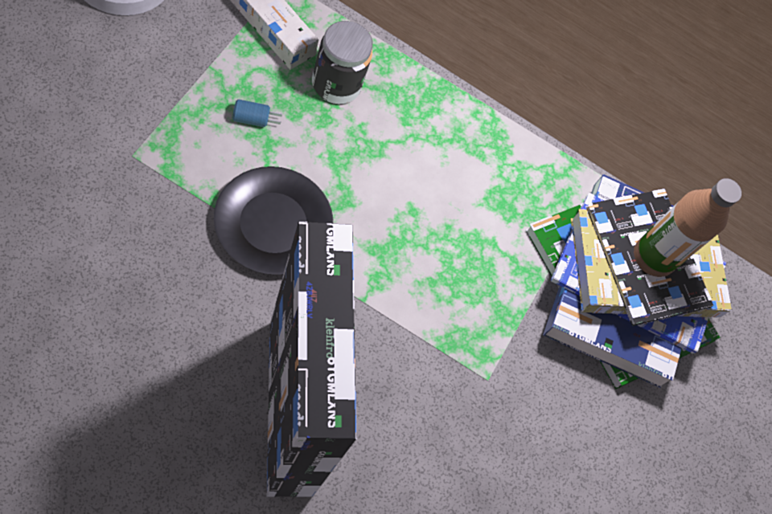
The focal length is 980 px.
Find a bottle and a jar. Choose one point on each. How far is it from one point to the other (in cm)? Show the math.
Bottle: pixel (686, 228), depth ≈ 115.0 cm
Jar: pixel (342, 62), depth ≈ 129.7 cm
Difference across the image ≈ 46.5 cm
Depth difference = 129.7 - 115.0 = 14.7 cm
Total distance = sqrt(difference across the image^2 + depth difference^2) = sqrt(46.5^2 + 14.7^2) = 48.8 cm
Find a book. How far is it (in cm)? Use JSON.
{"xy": [629, 278], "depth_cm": 125.0}
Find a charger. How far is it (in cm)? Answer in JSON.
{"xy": [253, 113], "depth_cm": 133.0}
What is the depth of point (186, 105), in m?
1.341
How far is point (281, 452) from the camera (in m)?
1.010
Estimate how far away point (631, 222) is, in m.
1.285
